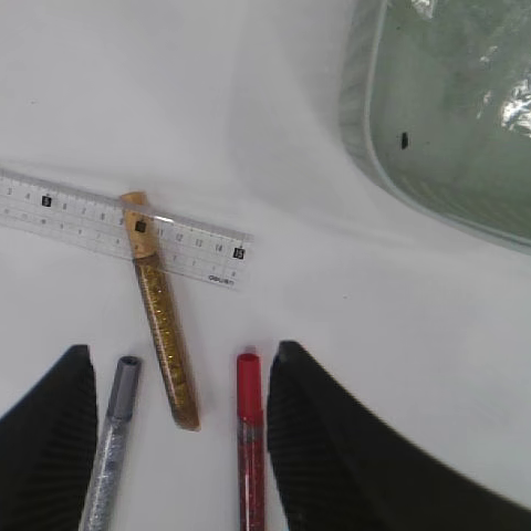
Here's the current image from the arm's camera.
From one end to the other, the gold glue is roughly 126 millimetres.
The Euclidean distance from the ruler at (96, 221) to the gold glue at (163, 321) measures 61 millimetres.
